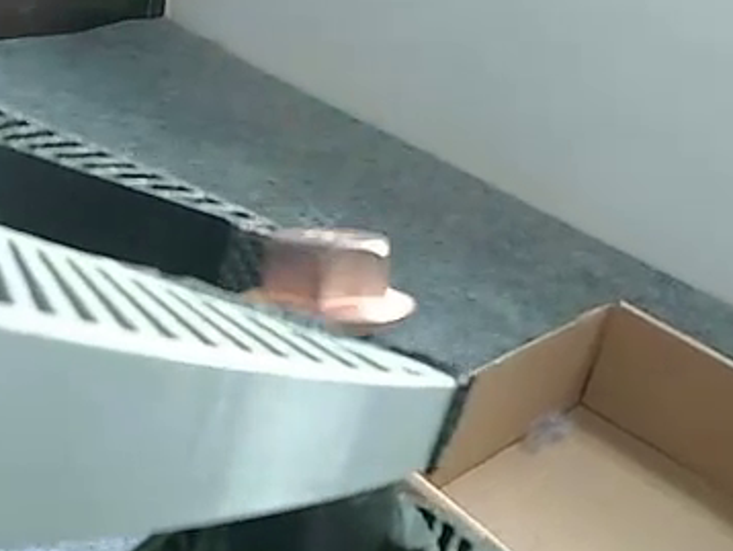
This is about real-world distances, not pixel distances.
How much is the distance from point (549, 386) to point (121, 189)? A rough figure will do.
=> 0.26 metres.
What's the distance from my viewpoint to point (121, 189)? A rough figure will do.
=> 0.13 metres.
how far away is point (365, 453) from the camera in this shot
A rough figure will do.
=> 0.09 metres.
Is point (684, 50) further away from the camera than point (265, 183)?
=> No.
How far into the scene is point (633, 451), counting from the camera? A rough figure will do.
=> 0.37 metres.
